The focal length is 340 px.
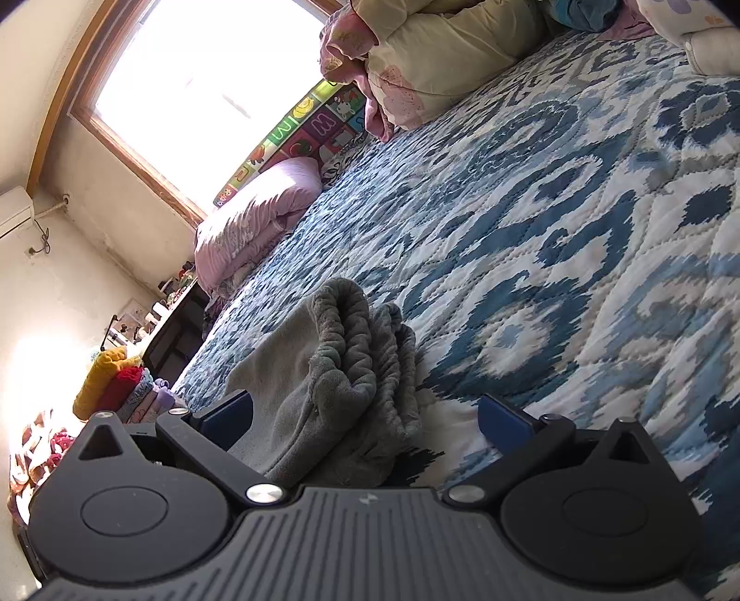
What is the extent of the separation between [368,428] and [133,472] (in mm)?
92

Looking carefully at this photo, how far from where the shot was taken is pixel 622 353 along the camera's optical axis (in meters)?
0.102

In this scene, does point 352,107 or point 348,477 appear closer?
point 348,477

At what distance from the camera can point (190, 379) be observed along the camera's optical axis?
0.808 m

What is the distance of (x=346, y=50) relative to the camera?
56.6 centimetres

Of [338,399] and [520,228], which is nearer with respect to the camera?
[338,399]

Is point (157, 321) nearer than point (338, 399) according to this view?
No

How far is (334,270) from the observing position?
1.489 feet

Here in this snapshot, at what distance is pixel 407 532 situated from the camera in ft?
0.154

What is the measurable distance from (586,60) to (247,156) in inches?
70.03

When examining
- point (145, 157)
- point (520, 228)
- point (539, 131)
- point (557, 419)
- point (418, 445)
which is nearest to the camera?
point (557, 419)

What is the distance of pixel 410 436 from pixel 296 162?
1603 mm

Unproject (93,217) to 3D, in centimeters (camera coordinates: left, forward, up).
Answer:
(196.3, 183.9, 68.7)

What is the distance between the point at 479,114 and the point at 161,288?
91.83 inches

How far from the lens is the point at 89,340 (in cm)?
160.7

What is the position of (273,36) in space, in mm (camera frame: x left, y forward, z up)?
(487, 1336, 1457)

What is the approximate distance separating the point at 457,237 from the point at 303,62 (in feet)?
5.746

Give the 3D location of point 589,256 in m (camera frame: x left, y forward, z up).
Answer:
(-0.110, 0.142, 0.027)

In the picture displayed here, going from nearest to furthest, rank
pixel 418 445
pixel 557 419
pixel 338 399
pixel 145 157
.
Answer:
pixel 557 419
pixel 338 399
pixel 418 445
pixel 145 157

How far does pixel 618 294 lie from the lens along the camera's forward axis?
0.117 m

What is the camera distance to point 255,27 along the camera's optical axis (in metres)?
1.294

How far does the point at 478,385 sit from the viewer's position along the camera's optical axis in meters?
0.150

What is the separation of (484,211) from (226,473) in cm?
25.9
